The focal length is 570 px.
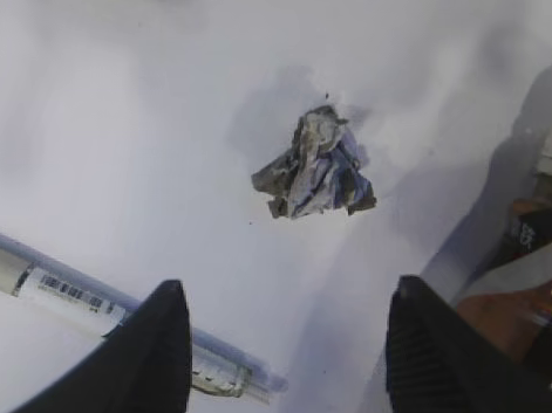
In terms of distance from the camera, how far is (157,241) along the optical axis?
0.204m

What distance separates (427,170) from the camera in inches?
7.80

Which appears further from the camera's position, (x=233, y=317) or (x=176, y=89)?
(x=233, y=317)

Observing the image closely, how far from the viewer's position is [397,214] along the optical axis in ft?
0.663

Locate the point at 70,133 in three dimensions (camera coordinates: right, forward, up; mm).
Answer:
(-68, 193, 24)

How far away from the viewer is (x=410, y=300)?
0.342ft

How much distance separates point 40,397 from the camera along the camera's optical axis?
0.259 feet

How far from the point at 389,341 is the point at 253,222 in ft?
0.308

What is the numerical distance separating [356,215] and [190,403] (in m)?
0.094

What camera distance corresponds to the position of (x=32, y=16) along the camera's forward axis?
183mm

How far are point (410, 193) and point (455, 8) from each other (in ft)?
0.208

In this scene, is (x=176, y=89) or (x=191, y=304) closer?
(x=176, y=89)

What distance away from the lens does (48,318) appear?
0.211 meters

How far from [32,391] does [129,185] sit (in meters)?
0.087

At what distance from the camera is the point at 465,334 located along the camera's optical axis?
0.093m

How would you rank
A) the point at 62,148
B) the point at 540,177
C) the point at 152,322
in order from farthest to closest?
the point at 62,148, the point at 540,177, the point at 152,322

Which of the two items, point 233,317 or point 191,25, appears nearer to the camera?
point 191,25

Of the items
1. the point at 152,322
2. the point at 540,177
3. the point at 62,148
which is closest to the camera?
the point at 152,322

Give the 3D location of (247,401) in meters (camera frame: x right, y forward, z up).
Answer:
(-0.010, 0.221, -0.073)

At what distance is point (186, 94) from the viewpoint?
7.48 inches

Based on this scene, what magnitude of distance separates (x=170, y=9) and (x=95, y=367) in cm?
13.1

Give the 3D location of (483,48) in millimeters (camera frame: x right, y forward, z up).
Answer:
(69, 187, 53)

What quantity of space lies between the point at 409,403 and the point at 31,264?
145mm
